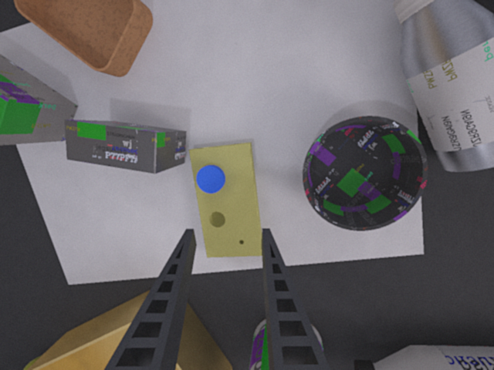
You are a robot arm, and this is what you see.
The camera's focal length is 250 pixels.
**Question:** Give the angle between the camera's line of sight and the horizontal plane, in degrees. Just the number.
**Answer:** 74

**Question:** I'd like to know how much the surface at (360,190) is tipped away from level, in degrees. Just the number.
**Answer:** 0

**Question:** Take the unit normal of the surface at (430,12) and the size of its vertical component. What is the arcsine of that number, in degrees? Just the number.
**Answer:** 52

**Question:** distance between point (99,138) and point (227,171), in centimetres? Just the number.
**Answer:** 9.4

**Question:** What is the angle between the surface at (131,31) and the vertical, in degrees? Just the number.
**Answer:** 1

